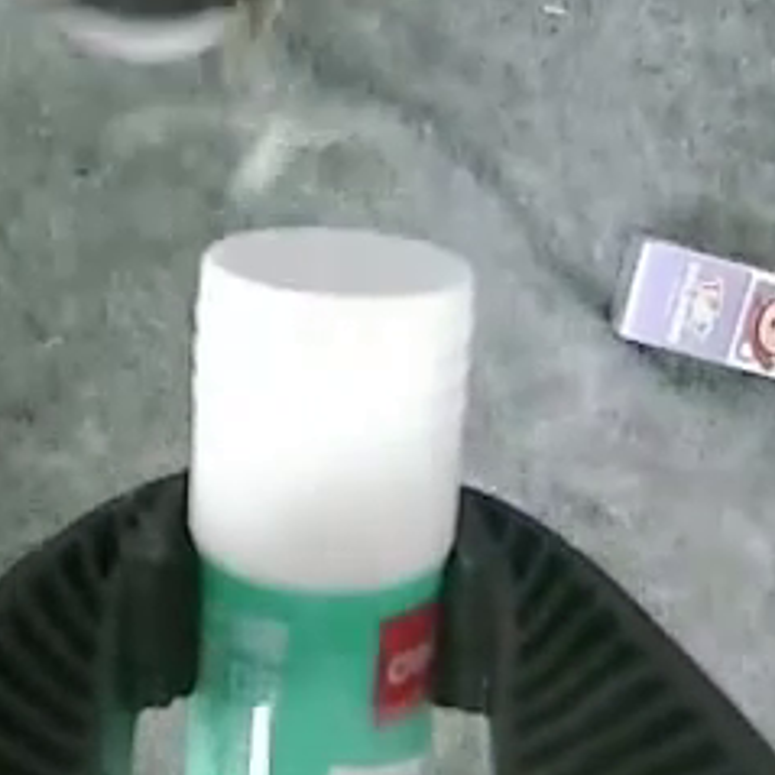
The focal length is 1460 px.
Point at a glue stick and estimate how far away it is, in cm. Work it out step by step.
Pixel: (332, 355)
Edges: (203, 647), (433, 656)
Span in pixels = √((433 - 203)² + (656 - 647)²) = 230 px
Real span ≈ 1.9 cm
Distance from the camera = focal length · real span / span in pixels = 1460 · 1.9 / 230 = 12.1 cm
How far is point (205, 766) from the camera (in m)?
0.125
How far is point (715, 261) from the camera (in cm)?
23.2
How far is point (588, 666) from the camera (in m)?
0.110
